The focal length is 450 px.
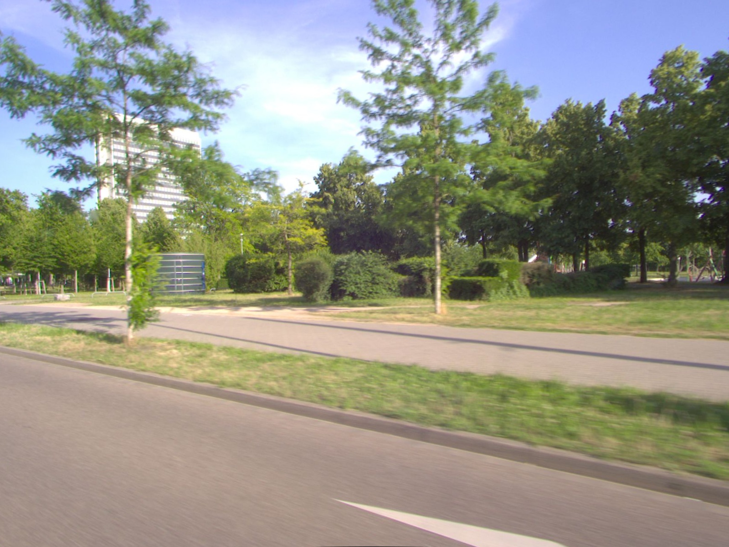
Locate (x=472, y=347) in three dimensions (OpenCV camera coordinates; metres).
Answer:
(1.93, 1.28, 7.99)

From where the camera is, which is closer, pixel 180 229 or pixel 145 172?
pixel 145 172

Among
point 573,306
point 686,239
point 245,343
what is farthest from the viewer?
point 686,239

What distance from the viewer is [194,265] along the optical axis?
94.0 feet

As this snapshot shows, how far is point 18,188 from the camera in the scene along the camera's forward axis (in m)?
37.9

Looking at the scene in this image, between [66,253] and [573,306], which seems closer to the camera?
[573,306]

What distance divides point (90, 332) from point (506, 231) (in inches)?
969

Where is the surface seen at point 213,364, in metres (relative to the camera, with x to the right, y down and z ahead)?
(-2.46, 1.43, 7.32)

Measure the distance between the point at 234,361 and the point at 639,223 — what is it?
852 inches

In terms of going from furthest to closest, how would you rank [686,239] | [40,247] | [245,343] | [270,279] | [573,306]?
[40,247] > [270,279] > [686,239] > [573,306] > [245,343]

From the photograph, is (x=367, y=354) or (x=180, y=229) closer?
(x=367, y=354)

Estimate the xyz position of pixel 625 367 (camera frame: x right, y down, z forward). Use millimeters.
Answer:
(3617, 1248, 6137)

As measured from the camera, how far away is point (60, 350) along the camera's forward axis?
9046 mm

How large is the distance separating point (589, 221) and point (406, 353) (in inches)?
851

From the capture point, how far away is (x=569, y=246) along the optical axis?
25191mm

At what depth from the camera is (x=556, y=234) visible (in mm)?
25593

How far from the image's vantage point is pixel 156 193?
1074 centimetres

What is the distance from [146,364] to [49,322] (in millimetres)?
9352

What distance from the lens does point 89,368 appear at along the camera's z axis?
7757 millimetres

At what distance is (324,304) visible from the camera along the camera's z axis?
62.1 ft

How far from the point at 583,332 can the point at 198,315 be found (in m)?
11.6

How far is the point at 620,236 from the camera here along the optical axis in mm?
23823

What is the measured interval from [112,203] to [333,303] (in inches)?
2777
